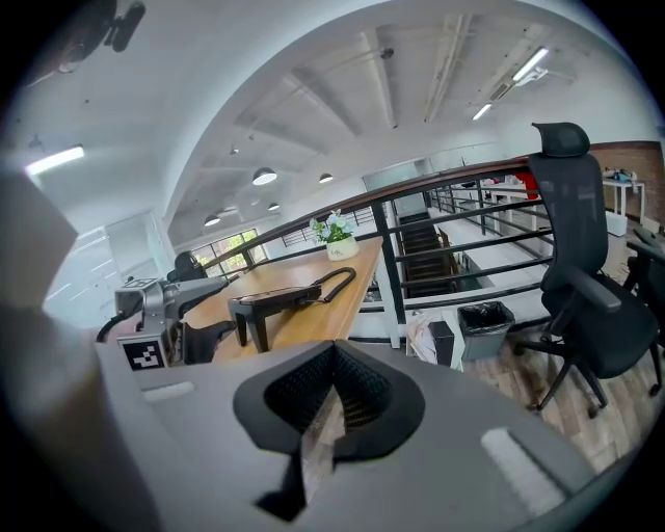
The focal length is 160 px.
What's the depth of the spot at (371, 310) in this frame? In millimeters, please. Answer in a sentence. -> The camera is separated from the spot at (371, 310) by 1142 millimeters.
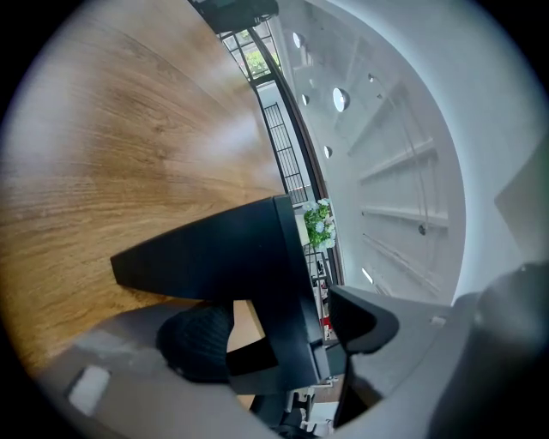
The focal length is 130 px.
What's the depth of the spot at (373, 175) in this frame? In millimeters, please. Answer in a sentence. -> The camera is separated from the spot at (373, 175) by 3885 millimeters.
